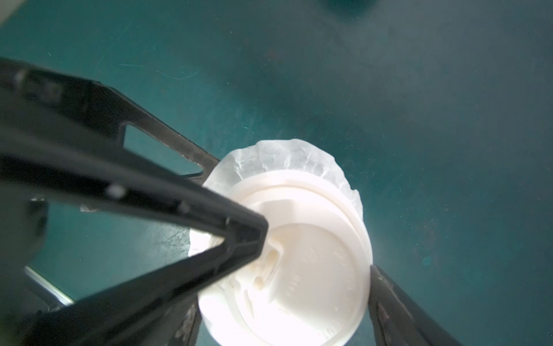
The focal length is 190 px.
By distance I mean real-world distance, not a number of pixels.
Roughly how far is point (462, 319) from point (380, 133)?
279 mm

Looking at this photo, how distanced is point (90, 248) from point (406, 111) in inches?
18.94

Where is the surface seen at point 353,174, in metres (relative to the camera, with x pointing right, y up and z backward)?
(0.106, -0.004, -0.275)

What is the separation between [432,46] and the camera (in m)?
0.272

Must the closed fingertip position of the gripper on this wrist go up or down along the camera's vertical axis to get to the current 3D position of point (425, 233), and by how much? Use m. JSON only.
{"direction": "down", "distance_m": 0.032}

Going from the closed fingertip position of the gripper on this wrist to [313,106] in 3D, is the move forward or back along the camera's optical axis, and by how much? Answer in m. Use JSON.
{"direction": "forward", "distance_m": 0.177}

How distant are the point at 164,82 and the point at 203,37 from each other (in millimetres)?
80

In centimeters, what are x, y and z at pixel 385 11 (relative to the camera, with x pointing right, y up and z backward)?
(14.9, 20.7, -27.0)

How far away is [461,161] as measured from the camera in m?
0.276

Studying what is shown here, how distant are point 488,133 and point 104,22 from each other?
55.9cm

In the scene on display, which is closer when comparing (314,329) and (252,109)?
(314,329)

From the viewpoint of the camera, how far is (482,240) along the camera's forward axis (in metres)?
0.279

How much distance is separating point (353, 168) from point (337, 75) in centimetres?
12.3

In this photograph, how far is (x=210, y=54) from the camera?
270 millimetres

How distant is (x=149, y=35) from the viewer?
26.8 centimetres

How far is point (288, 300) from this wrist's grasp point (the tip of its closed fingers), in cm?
1.0

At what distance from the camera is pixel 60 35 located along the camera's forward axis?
10.52 inches

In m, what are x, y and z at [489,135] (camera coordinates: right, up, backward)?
(0.301, 0.047, -0.276)

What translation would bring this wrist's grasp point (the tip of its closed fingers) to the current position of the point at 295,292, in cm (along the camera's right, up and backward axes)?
(0.8, -0.5, -0.1)

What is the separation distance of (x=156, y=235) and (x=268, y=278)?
24.8 centimetres

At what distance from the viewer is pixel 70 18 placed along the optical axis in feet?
0.875

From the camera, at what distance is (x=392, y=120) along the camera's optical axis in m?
0.274

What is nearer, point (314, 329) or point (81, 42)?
point (314, 329)

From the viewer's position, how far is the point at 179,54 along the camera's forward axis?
0.269m

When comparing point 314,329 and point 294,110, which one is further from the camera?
point 294,110
